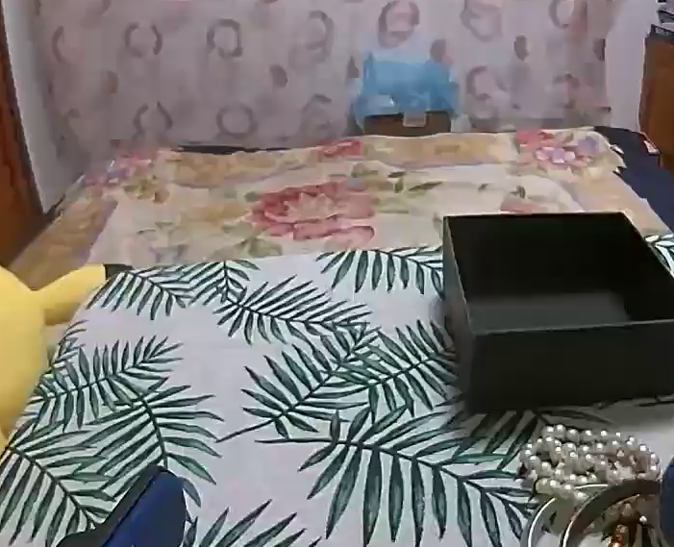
Operator: How long would a straight line from the surface at (548,108) to the surface at (337,221) be (meters)? Roughly is fine.
Robot: 1.3 m
Operator: What's the straight distance from the surface at (468,140) over to the surface at (581,21) (meters)? Roughly is fine.
Robot: 1.0 m
Operator: Which is closest to the camera between the surface at (16,543) and the surface at (337,221)?
Robot: the surface at (16,543)
Operator: Estimate how far from the lens the surface at (468,140) is. Answer in meters. Roughly is fine.
Robot: 1.5 m
Operator: Give me the direct distance from the surface at (392,185) to the surface at (16,543). Answer in meters. Roughly is fine.
Robot: 1.2 m
Operator: i need the depth for the surface at (581,21)
Answer in meters. Roughly is fine.
Robot: 1.9 m
Operator: How far off is the surface at (548,108) from whoever took this picture (meters)? Roughly is fine.
Robot: 2.1 m
Operator: I'd like the distance from the camera to the surface at (584,105). Answer in meters. Roughly is fine.
Robot: 2.1 m
